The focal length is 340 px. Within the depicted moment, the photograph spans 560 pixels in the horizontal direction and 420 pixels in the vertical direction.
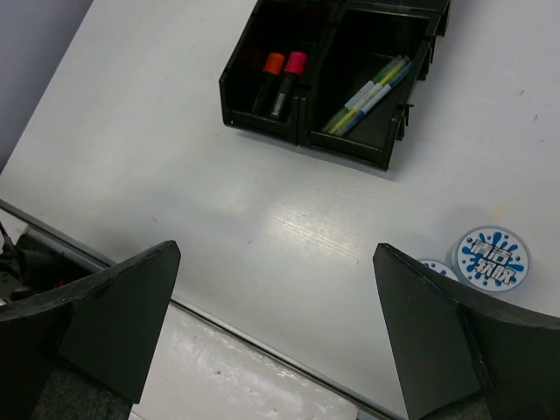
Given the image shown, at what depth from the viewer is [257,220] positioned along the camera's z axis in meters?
0.47

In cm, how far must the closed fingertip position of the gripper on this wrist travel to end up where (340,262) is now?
28.7

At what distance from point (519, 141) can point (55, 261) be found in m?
0.67

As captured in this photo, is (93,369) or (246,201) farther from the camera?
(246,201)

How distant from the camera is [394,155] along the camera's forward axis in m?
0.44

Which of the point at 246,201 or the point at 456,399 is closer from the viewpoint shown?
the point at 456,399

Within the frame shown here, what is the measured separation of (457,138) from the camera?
417 mm

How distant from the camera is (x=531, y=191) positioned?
38.0 centimetres

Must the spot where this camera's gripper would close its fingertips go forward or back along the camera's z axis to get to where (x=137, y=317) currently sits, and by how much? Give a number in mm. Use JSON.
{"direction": "back", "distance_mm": 38}

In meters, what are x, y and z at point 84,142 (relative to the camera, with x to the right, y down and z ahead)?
(-0.363, -0.117, 0.607)

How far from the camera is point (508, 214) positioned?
381mm

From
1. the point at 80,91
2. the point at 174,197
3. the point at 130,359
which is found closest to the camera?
the point at 130,359

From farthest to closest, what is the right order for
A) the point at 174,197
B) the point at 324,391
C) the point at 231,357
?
the point at 174,197, the point at 231,357, the point at 324,391

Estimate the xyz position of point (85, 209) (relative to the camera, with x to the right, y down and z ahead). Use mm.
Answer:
(-338, 3, 569)

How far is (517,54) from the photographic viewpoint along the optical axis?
0.42 m

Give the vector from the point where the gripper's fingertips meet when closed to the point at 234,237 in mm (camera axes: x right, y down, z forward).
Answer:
(-67, 22, 325)

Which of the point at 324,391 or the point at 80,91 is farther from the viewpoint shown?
the point at 80,91

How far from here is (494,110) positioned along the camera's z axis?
41.3cm

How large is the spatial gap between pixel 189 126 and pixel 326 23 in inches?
10.18

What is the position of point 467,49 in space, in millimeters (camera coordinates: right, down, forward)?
(234, -205, 441)

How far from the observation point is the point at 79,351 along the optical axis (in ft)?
0.27

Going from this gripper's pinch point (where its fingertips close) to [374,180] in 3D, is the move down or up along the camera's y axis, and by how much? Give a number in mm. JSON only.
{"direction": "up", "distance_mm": 53}

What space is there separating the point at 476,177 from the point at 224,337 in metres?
0.37

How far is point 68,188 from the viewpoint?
1.942ft

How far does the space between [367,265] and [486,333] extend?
355mm

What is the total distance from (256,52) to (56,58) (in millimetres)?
511

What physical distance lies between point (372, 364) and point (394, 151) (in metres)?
0.26
